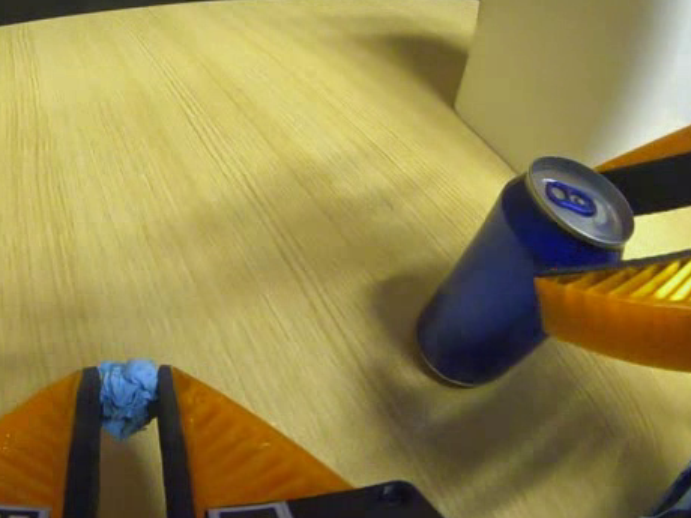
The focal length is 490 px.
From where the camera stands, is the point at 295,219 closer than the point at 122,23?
Yes

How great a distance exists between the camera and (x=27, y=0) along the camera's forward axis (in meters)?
0.37

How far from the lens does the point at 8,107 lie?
0.932ft

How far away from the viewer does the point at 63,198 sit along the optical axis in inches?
9.78

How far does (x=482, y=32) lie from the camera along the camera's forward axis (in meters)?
0.36

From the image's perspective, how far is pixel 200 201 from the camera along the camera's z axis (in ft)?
0.92

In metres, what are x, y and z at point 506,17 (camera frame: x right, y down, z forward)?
(0.155, -0.199, 0.332)

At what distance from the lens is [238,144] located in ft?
1.06

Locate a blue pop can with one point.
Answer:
(500, 290)

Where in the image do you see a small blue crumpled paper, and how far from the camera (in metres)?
(126,397), 0.119 metres

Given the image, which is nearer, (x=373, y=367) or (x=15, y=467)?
(x=15, y=467)

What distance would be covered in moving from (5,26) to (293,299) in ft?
1.59

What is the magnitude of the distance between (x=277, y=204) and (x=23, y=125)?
0.669ft

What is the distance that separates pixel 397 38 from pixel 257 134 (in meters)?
0.31

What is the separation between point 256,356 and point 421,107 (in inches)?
11.99

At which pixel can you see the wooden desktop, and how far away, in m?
[65, 192], 0.251 m

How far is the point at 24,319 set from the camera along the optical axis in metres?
0.20

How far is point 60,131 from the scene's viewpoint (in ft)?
0.93

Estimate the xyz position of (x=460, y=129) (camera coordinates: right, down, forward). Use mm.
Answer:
(111, -121, 413)

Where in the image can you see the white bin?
(591, 35)

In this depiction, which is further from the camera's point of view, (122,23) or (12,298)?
(122,23)
